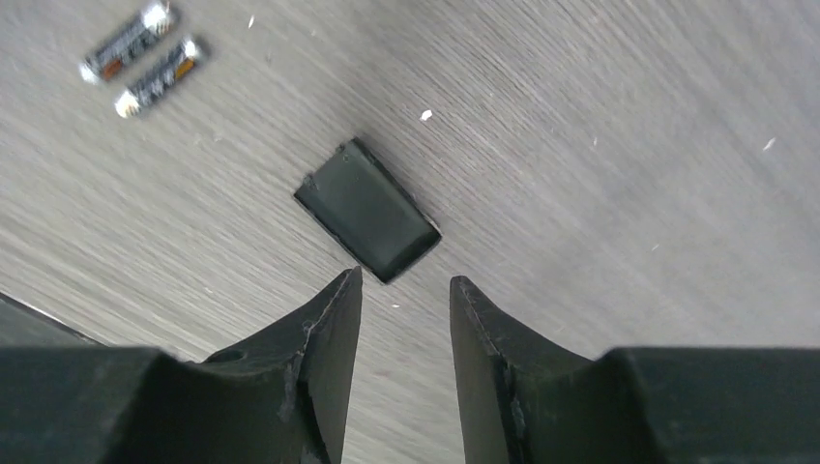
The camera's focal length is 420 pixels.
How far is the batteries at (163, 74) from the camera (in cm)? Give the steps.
Physical size ≈ 4.4 cm
Edge pixels: (119, 114), (198, 44)
Size in the image = sqrt((198 - 119)^2 + (114 - 44)^2) = 106 px
Depth = focal length * physical size / size in the image = 420 * 4.4 / 106 = 17.4 cm
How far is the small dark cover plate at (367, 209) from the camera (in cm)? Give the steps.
Physical size ≈ 6.5 cm
Edge pixels: (323, 164), (414, 264)
Size in the image = sqrt((414 - 323)^2 + (264 - 164)^2) = 135 px
Depth = focal length * physical size / size in the image = 420 * 6.5 / 135 = 20.2 cm
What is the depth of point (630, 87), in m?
0.190
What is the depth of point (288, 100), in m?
0.179
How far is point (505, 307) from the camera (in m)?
0.225
